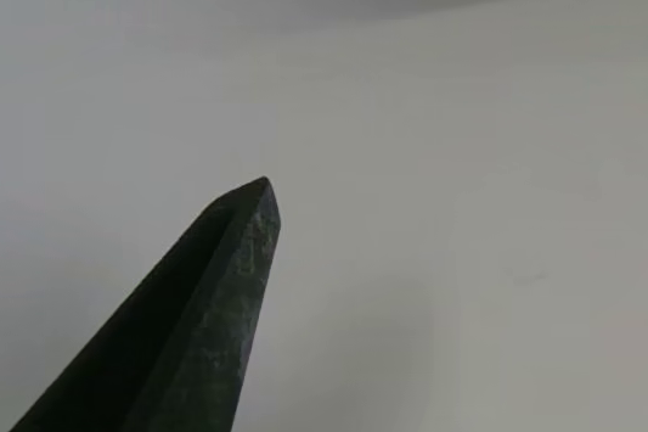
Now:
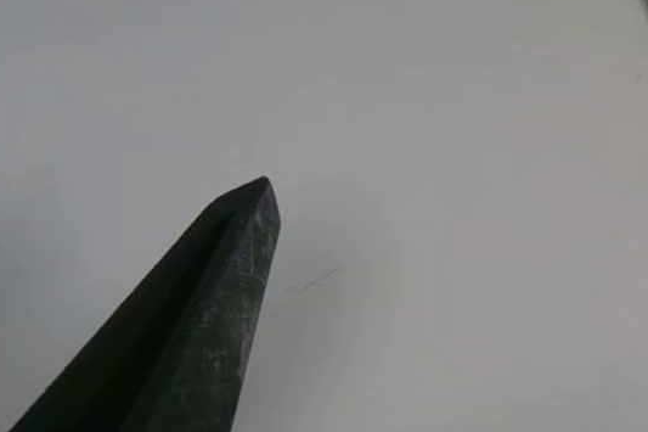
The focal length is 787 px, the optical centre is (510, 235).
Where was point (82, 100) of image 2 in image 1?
[373, 130]
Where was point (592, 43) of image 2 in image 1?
out of view
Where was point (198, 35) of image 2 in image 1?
[462, 93]
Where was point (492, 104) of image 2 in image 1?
out of view
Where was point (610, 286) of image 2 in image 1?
out of view
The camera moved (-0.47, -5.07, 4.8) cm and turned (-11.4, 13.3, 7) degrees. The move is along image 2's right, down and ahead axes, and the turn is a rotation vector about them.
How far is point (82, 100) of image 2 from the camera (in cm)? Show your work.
Match in image 1: (373, 130)
Lens distortion: small
With the camera's turn undone = (373, 130) rotated by (11.4, -13.3, -7) degrees = (137, -19)
Shift in y = -19 - 100 = -119 px
Pixels from centre = -19 - 235 = -254 px
Depth = (focal length · move down - pixels from centre · move ahead) / shift = (787 · (-5.07) - (-254) · 4.8) / (-119) = (-3990.09 - (-1219.2)) / (-119) = -2770.89 / (-119) = 23.3 cm
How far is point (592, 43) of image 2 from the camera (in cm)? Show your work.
Match in image 1: out of view, so can't triangulate
Depth by eye ≈ 27.5 cm
